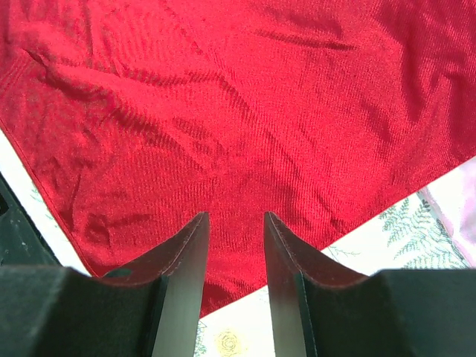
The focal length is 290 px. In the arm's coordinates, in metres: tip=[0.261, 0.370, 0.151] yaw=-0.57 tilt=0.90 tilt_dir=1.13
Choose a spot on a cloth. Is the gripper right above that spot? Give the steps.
Cloth: at (151, 113)
Where the gripper would land: (259, 204)
Offset right in the image ≈ -0.110 m
Offset up in the image ≈ 0.091 m
Image right, in the arm's axes = (cos(yaw), sin(yaw)) = (cos(-0.57), sin(-0.57)) = (0.842, -0.540)
Image up, in the arm's axes = (-sin(yaw), cos(yaw)) = (0.540, 0.842)
Move = offset right × image right + offset up × image up = -0.110 × (0.842, -0.540) + 0.091 × (0.540, 0.842) = (-0.043, 0.136) m
Target = tip + move = (0.261, 0.370) + (-0.043, 0.136) = (0.218, 0.506) m
Length of the move = √((-0.043)² + 0.136²) = 0.143 m
Lined up (within 0.02 m)? 0.143 ≥ 0.02, so no
